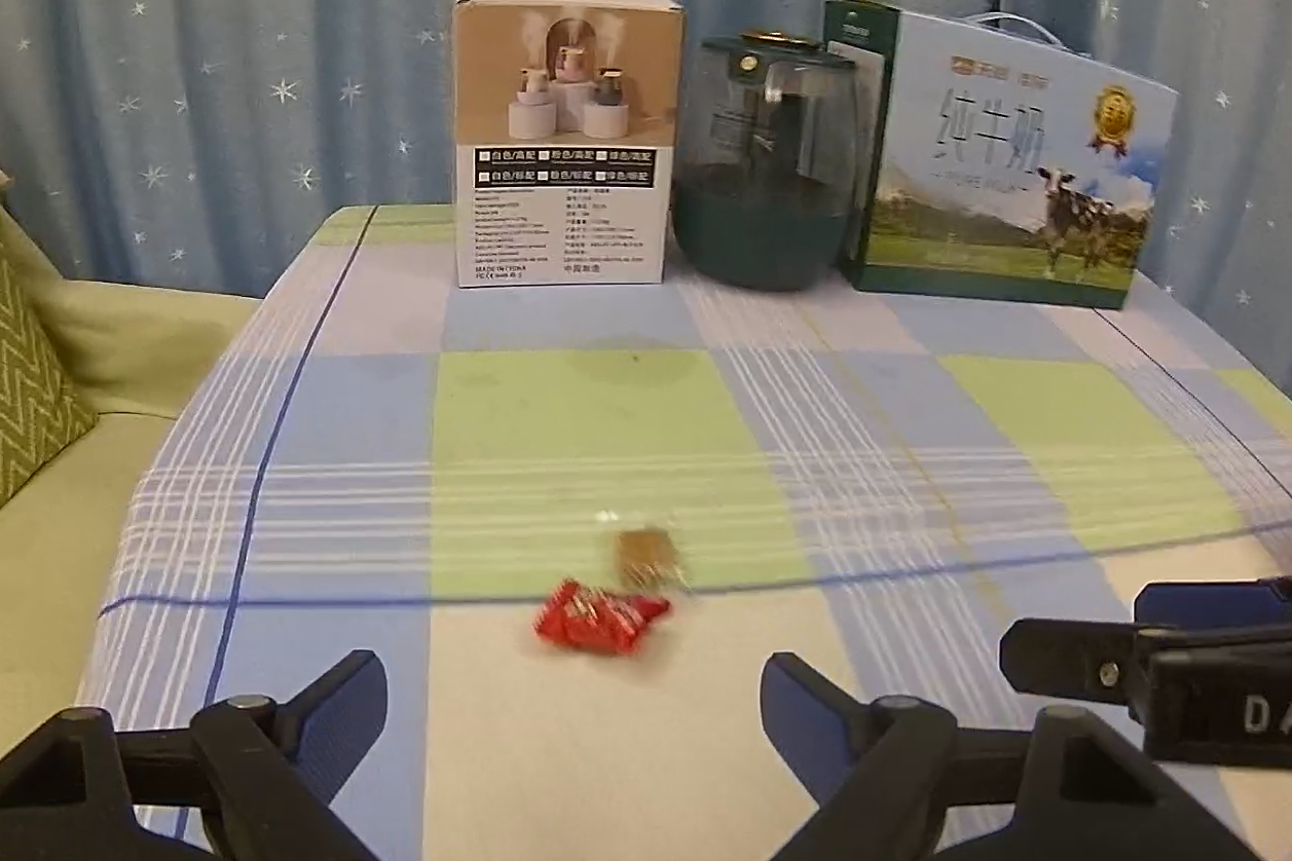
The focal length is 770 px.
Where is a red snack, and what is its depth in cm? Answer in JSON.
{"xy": [581, 618], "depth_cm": 25.5}
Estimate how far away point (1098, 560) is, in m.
0.30
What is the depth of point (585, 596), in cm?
26.3
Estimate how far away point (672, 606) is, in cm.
27.5
